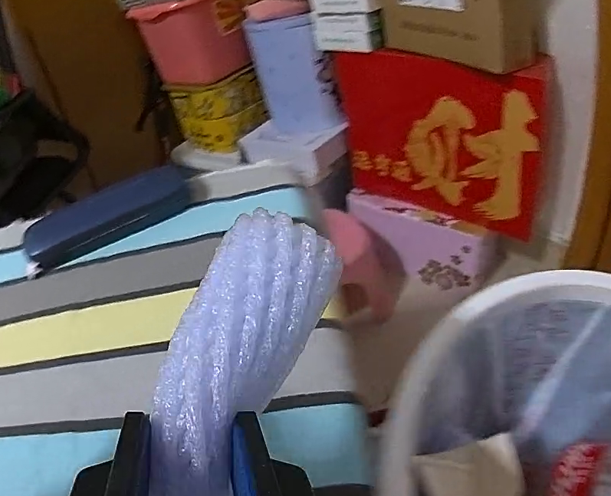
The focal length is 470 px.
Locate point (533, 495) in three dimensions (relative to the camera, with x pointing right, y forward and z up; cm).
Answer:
(13.9, 21.9, -12.8)

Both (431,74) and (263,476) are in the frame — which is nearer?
(263,476)

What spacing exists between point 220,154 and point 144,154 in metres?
0.201

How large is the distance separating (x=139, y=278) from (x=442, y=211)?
0.714 metres

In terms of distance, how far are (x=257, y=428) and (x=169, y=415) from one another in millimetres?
23

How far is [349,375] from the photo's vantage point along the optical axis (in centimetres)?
23.8

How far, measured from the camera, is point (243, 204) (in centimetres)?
37.3

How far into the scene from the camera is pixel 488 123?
738 millimetres

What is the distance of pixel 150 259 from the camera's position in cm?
33.1

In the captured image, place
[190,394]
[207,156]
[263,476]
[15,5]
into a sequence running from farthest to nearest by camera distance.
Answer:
[207,156], [15,5], [190,394], [263,476]

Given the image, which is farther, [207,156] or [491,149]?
[207,156]

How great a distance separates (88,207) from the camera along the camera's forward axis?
358 mm

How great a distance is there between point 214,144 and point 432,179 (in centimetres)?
49.8

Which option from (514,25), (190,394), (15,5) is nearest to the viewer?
(190,394)

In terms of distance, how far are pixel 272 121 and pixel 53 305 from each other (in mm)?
793

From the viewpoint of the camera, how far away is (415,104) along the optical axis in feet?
2.642

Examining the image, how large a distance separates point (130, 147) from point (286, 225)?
104.1cm

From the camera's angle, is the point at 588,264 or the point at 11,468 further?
the point at 588,264

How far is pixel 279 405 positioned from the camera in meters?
0.223

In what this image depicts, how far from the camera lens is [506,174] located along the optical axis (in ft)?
2.541

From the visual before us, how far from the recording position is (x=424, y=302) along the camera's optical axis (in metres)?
0.967

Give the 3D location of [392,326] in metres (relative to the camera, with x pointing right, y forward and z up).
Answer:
(0.177, 0.928, -0.151)

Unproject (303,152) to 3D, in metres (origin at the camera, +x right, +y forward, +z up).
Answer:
(0.000, 0.918, 0.187)
